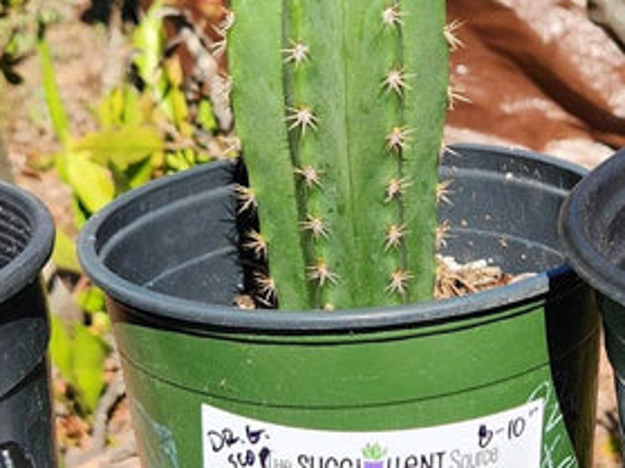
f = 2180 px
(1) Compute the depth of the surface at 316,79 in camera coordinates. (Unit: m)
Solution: 0.651 metres
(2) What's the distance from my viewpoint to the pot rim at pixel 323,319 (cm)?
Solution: 62.0 centimetres
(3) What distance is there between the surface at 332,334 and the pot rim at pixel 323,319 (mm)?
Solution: 8 millimetres
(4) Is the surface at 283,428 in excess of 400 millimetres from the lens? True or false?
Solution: true
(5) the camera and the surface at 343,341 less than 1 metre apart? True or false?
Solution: true
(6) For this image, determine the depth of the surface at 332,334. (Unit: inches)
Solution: 24.6 inches
